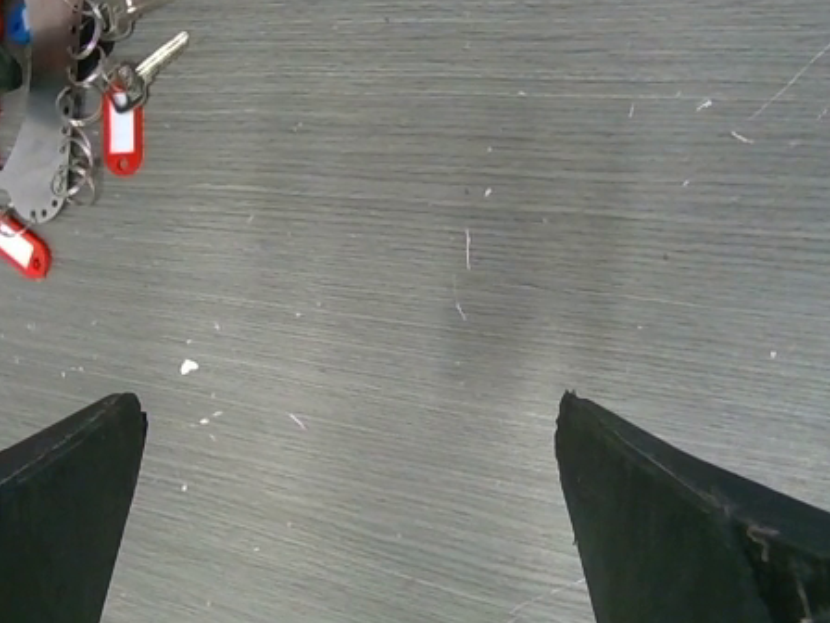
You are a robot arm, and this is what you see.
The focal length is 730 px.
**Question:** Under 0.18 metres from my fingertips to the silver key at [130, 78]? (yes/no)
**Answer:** no

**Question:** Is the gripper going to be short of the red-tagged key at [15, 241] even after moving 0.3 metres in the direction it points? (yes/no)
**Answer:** no

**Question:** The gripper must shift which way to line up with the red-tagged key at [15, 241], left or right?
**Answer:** left

